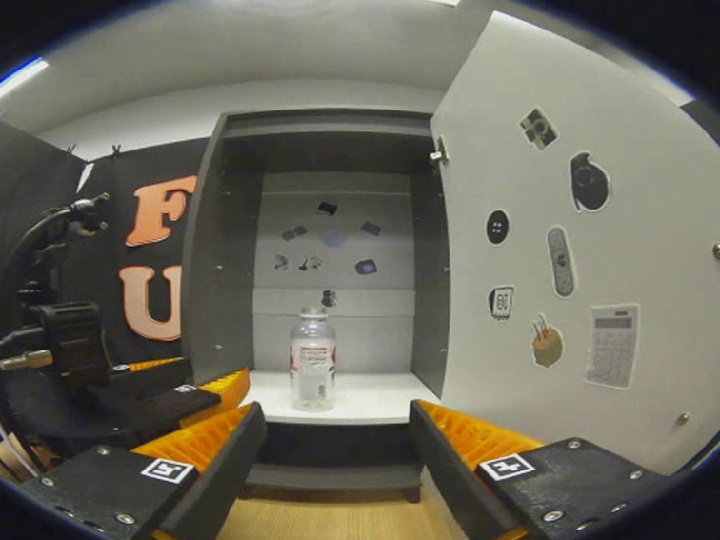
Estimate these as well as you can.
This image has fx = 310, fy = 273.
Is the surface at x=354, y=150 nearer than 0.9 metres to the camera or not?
yes
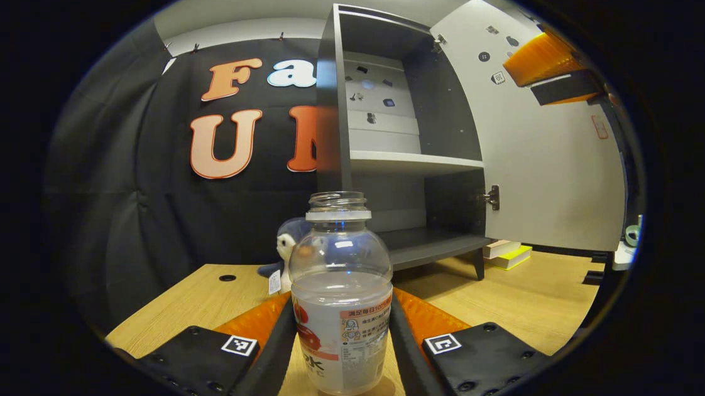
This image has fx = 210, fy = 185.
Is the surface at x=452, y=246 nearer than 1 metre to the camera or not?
yes
